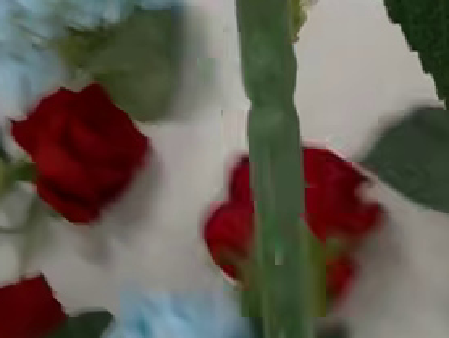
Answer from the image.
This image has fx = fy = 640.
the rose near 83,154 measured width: 7.5cm
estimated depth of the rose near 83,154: 39.5cm
